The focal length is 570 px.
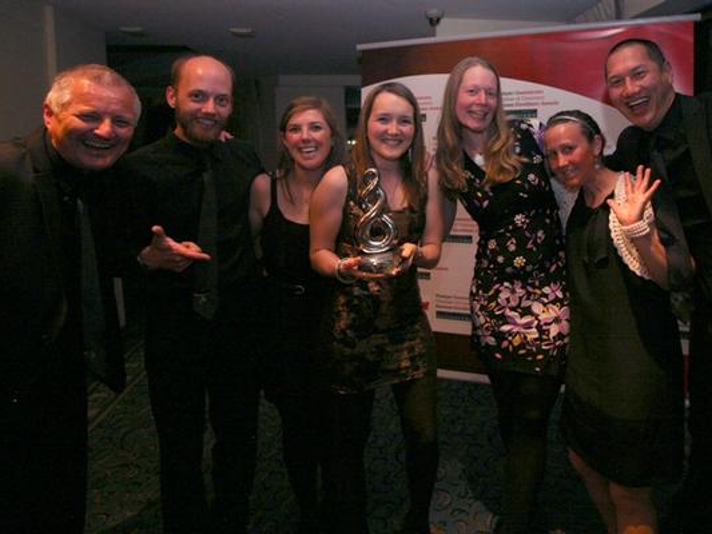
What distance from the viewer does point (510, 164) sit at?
6.31 ft

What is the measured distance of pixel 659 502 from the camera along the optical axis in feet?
8.24

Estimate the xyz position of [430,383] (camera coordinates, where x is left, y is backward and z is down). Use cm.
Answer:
(-25, -194, 40)

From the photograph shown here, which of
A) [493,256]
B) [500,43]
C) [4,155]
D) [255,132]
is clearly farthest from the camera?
[255,132]

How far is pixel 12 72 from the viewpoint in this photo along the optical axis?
14.8ft

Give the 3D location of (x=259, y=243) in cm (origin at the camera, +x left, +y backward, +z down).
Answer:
(37, -220, -9)

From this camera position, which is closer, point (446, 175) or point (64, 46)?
point (446, 175)

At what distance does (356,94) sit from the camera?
34.8ft

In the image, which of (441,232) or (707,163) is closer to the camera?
(707,163)

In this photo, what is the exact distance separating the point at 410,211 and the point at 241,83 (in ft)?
28.3

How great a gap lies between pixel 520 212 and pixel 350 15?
4.27 metres

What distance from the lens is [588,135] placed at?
178 centimetres

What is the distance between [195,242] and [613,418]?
145 cm

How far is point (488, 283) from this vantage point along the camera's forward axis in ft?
6.52

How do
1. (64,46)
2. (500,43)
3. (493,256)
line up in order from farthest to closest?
1. (64,46)
2. (500,43)
3. (493,256)

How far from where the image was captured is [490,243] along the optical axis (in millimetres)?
1973

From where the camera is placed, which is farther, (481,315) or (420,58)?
(420,58)

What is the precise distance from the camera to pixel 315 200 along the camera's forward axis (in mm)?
1901

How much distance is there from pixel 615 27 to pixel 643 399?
8.51 ft

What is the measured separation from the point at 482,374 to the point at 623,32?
2.31 m

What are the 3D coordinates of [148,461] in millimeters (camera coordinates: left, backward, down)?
(1111, -3036, 1043)

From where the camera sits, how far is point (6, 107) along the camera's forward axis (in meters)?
4.43

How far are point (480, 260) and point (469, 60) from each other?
0.71m
